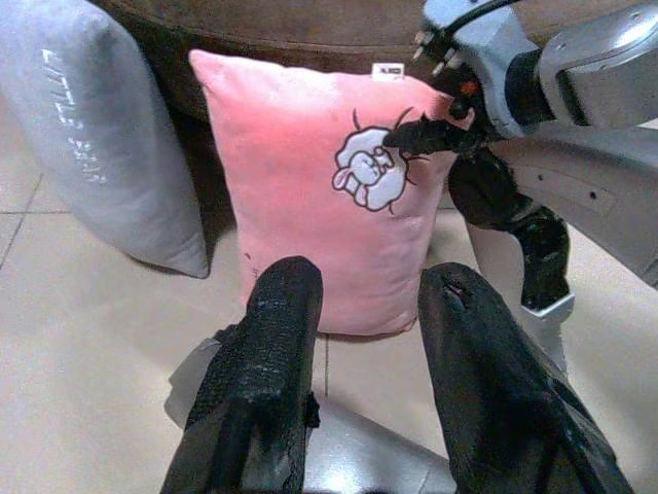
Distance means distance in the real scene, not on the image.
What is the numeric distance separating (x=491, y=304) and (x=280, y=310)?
3.7 cm

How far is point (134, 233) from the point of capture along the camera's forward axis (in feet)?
1.973

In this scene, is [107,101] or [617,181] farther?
[107,101]

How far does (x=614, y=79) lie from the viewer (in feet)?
0.764

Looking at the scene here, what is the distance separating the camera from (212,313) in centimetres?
66.9

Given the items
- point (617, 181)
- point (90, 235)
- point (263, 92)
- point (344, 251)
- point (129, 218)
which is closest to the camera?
point (617, 181)

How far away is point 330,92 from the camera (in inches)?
15.17

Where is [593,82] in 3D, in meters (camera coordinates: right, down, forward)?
(0.148, -0.094, 0.241)

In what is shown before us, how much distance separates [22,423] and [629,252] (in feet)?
2.518

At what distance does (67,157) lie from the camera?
0.492 m

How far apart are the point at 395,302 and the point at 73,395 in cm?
49.3

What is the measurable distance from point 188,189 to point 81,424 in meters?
0.369

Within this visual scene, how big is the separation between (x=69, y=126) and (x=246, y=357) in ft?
1.655

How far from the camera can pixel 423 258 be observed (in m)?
0.517

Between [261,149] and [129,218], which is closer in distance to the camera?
[261,149]

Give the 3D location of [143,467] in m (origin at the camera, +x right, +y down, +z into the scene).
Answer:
(-0.263, 0.301, 0.563)

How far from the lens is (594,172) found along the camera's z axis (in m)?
0.311

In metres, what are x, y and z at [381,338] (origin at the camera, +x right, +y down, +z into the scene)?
(0.070, 0.143, 0.652)

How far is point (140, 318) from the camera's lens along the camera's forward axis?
666 millimetres

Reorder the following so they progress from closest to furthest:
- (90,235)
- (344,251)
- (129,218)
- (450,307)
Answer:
(450,307) → (344,251) → (129,218) → (90,235)

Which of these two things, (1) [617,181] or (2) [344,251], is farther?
(2) [344,251]

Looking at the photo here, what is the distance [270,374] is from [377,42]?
0.428 meters

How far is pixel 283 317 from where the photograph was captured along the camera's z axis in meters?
0.071
